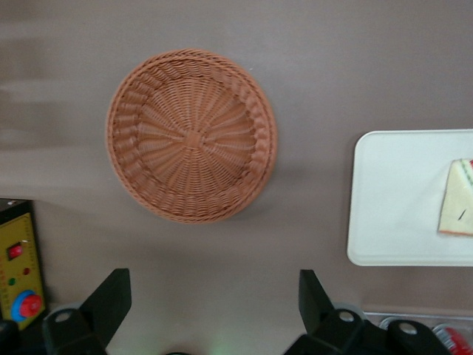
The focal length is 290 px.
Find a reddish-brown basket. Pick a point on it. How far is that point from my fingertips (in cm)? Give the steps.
Where the fingertips would meet: at (217, 273), depth ≈ 16.3 cm
Reddish-brown basket: at (193, 133), depth ≈ 52.2 cm
Forward = object depth - fingertip depth = 52.2 - 16.3 = 35.9 cm
Right of the fingertips ≈ -7.0 cm
Down from the fingertips ≈ -14.0 cm
Straight-line distance = sqrt(forward^2 + right^2 + down^2) = sqrt(35.9^2 + (-7.0)^2 + (-14.0)^2) = 39.2 cm
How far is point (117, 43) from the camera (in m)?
0.505
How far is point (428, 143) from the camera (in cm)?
51.2
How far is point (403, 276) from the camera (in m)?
0.581
